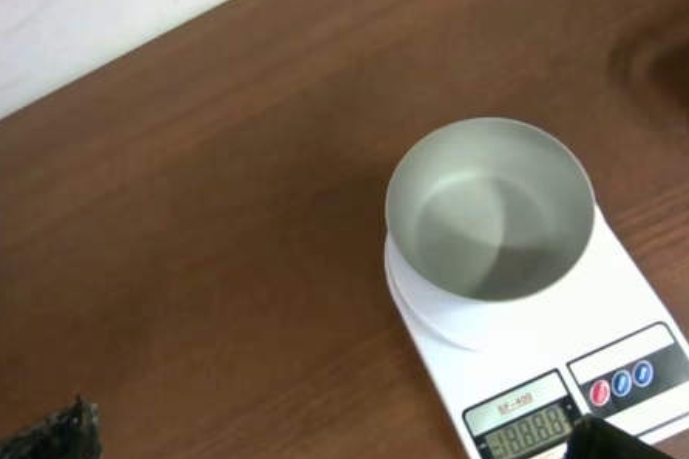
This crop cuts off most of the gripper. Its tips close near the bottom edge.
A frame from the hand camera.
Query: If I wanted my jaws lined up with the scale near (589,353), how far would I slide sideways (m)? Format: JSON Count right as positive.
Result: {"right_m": 0.158}
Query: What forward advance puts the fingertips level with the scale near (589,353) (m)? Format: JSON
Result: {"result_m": 0.189}
